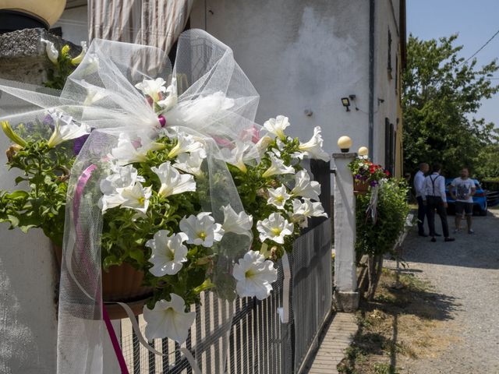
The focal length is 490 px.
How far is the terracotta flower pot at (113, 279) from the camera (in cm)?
122.2
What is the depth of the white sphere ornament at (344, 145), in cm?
576.2
